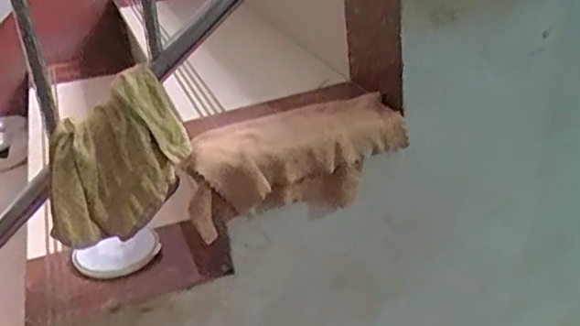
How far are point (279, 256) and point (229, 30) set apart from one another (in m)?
0.721

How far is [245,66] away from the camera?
133.0cm

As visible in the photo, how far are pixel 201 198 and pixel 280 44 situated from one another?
595 mm

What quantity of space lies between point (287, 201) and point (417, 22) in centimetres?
28.4

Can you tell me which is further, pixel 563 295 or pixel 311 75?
pixel 563 295

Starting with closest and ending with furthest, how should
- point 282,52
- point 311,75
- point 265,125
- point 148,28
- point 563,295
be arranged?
point 148,28 → point 265,125 → point 311,75 → point 282,52 → point 563,295

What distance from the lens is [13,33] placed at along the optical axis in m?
1.376

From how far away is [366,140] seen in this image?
740 mm

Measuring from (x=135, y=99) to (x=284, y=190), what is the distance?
0.207 meters

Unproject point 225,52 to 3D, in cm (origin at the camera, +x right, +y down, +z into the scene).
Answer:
(-15.6, -26.6, 139.3)

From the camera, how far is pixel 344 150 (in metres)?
0.727

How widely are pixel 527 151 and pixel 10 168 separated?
108.3 centimetres

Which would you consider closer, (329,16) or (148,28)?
(148,28)

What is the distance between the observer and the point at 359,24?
2.275 feet

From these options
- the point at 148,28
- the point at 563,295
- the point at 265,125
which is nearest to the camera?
the point at 148,28

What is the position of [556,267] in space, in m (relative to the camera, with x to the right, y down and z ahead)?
(0.637, 0.250, 1.379)

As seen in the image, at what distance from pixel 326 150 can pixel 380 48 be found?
0.465ft

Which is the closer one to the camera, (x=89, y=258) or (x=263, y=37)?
(x=89, y=258)

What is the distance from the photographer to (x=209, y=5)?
628mm

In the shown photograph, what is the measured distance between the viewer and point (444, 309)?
112.5cm

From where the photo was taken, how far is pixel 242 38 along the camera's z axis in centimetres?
131.5

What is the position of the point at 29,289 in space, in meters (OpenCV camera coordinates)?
(-0.347, 0.169, 0.770)

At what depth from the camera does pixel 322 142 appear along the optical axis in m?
0.727
